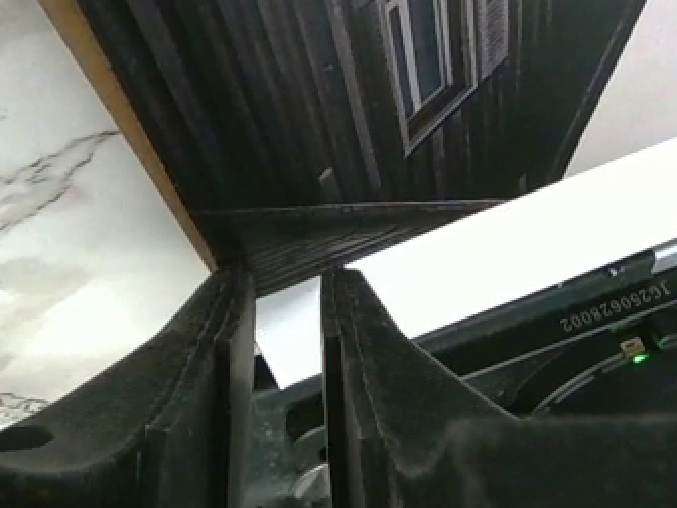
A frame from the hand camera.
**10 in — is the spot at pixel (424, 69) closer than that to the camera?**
Yes.

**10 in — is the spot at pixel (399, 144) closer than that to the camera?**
Yes.

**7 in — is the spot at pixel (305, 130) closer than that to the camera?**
Yes.

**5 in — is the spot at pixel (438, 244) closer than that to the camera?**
No.

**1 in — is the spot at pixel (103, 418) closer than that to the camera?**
No.

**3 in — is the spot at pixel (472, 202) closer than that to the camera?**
No.

